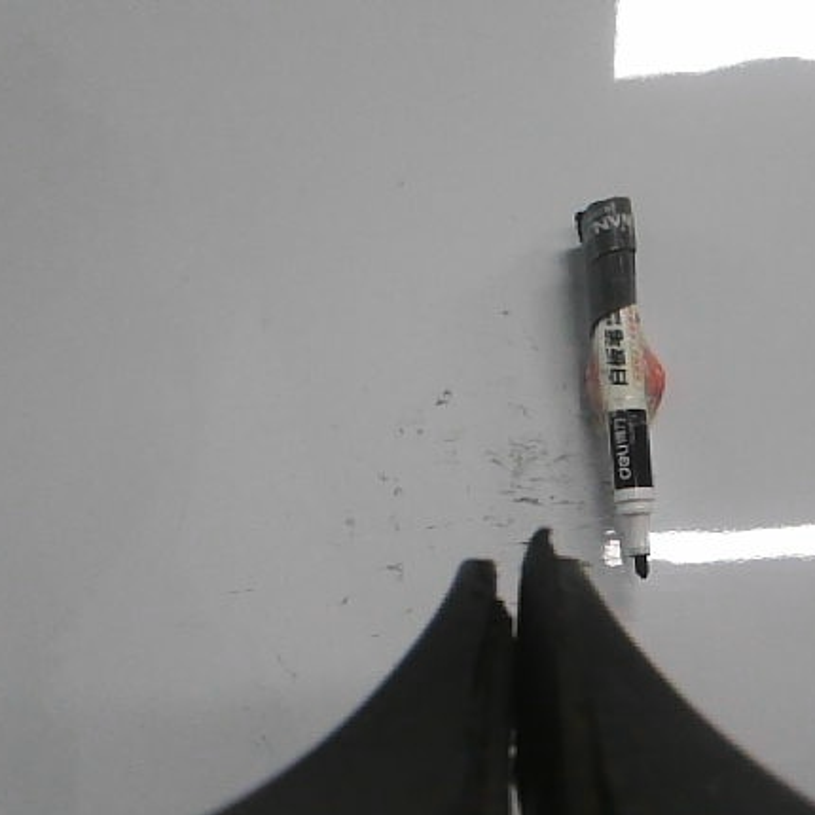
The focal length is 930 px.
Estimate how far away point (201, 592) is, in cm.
34.1
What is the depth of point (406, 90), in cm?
38.0
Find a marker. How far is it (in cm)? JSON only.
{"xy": [626, 380], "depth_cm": 32.8}
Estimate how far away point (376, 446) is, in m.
0.351
